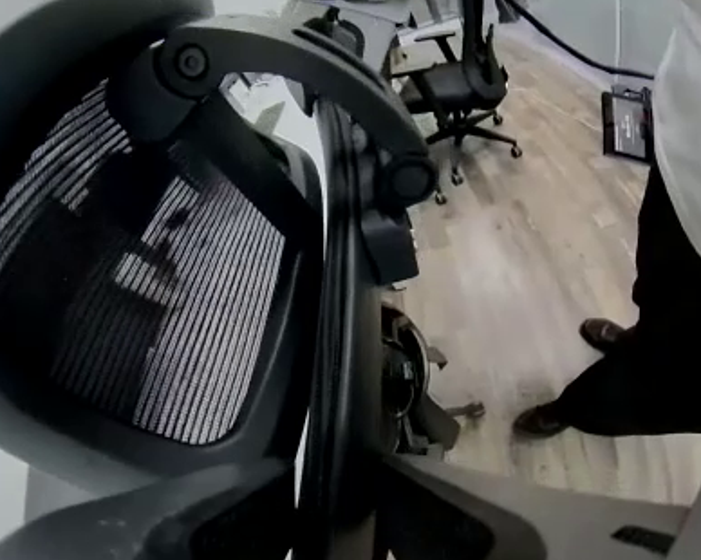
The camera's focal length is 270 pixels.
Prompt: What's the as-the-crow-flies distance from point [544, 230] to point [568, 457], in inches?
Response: 41.6 inches

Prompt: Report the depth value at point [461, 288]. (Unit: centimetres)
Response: 132.6 centimetres

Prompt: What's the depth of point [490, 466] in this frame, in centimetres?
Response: 86.2 centimetres

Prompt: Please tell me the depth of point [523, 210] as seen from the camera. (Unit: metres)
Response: 1.362 metres

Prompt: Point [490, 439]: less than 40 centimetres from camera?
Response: no

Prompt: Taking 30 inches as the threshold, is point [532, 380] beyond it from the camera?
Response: yes

